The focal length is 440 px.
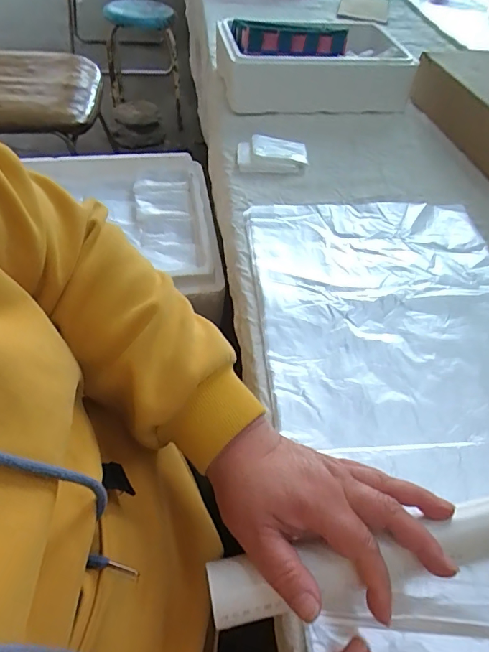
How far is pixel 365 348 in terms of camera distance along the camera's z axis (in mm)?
447

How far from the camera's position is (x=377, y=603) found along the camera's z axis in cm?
26.7

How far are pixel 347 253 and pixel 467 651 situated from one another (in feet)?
1.316

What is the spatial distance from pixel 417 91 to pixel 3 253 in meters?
0.776

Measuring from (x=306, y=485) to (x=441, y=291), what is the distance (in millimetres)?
314

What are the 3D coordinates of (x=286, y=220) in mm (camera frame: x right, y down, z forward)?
(55, -137, 571)

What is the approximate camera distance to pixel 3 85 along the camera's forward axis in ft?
3.679

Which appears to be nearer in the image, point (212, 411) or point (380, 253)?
point (212, 411)

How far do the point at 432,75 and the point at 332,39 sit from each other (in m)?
0.189

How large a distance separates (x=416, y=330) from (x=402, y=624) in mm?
275

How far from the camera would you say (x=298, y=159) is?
0.655 meters

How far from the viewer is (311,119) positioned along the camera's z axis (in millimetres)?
758

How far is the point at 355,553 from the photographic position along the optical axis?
10.67 inches

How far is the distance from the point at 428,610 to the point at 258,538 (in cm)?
13.6

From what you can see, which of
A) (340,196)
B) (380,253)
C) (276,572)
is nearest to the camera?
(276,572)

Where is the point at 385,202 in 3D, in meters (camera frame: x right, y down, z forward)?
(0.193, -0.168, 0.594)

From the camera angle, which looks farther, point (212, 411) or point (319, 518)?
point (212, 411)

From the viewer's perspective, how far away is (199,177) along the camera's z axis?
2.503ft

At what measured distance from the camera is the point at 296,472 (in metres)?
0.294

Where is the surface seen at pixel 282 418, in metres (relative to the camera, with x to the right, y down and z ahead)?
(0.034, 0.083, 0.393)

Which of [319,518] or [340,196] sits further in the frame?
[340,196]

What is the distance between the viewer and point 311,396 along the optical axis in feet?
1.339

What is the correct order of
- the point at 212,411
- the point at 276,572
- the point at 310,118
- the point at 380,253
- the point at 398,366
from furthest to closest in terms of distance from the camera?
the point at 310,118 > the point at 380,253 > the point at 398,366 > the point at 212,411 > the point at 276,572
